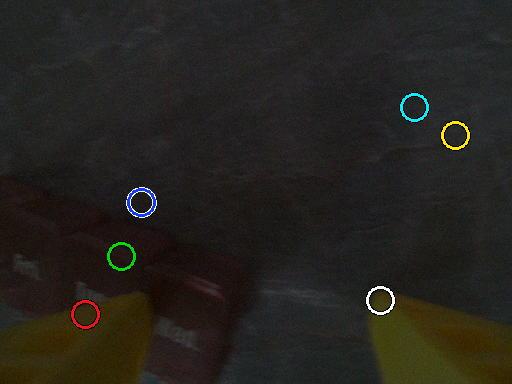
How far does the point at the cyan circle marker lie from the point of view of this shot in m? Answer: 0.081 m
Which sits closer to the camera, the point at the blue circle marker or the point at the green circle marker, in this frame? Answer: the point at the green circle marker
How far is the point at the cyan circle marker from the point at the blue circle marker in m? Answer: 0.092 m
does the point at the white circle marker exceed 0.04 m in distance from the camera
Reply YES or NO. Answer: YES
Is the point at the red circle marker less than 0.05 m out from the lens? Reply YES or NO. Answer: NO
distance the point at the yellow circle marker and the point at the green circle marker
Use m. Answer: 0.097 m
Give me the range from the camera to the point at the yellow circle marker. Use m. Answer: 0.079 m
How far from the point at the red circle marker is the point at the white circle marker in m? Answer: 0.076 m
